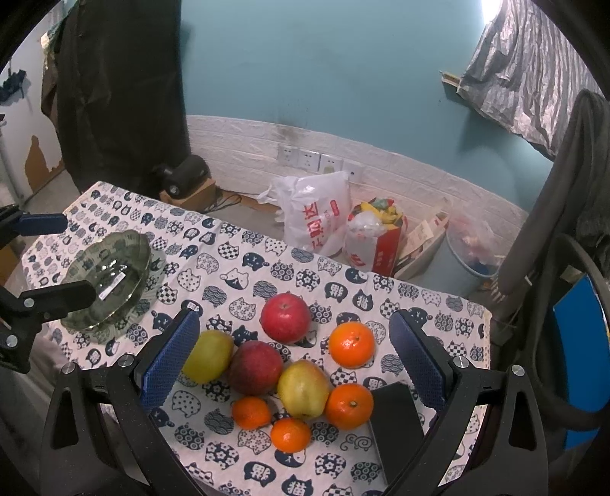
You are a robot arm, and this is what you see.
[request] Which of the yellow apple at (208, 357) and the red bag at (378, 240) is at the front, depth-wise?
[reply] yellow apple
[request] How far does the camera sit from the dark red apple at (256, 367)? Answer in metres. Round it. Just the number.
[reply] 0.25
[request] how far between the red bag at (378, 240) and the yellow-green pear at (303, 389)
Answer in metres. Round it. Just the number.
[reply] 0.52
[request] Is it the case that the bright red apple at (285, 318) lies farther from the camera than the yellow-green pear at (303, 389)? Return a boolean.
[reply] true
